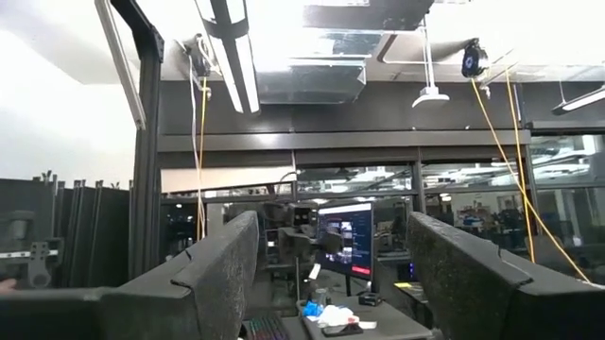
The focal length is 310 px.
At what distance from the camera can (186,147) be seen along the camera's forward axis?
346.9cm

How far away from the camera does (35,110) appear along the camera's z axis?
7.639 feet

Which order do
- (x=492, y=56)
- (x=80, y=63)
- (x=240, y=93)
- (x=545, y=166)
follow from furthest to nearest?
1. (x=545, y=166)
2. (x=492, y=56)
3. (x=80, y=63)
4. (x=240, y=93)

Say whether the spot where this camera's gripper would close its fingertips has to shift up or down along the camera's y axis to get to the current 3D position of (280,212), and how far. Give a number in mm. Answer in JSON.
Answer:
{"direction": "down", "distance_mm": 77}

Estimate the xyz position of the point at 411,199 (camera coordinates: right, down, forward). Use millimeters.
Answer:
(1259, 367, 3727)

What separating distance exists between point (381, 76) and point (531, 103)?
2.020 m

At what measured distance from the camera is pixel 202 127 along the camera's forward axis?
3.500m

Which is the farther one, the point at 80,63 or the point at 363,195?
the point at 363,195

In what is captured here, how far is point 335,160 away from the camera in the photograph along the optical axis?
11.937 feet

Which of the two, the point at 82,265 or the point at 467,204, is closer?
the point at 82,265

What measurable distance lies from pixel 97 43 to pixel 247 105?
4.927 ft

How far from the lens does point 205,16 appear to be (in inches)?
54.27

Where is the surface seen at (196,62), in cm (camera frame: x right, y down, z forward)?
(-116.7, -111.2, 315.9)

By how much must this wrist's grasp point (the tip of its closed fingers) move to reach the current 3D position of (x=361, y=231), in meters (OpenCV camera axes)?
(0.211, 0.241, 1.168)

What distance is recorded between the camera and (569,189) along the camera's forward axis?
4.125m

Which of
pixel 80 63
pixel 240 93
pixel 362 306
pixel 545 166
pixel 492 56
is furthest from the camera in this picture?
pixel 545 166

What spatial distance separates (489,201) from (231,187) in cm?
321.7

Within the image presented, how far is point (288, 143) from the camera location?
11.706 feet

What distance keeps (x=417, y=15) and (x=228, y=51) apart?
1.329 m

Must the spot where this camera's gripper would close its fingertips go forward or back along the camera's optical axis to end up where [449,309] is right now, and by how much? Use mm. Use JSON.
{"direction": "back", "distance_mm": 30}

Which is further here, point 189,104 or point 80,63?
point 189,104

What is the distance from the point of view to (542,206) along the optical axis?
13.286 feet

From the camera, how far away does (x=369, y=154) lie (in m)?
3.667

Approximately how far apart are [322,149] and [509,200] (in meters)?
2.492

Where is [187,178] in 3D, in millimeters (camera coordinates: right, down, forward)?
(-1387, 106, 3500)

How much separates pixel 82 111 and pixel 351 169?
2777 mm

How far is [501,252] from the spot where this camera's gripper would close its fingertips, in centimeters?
5.1
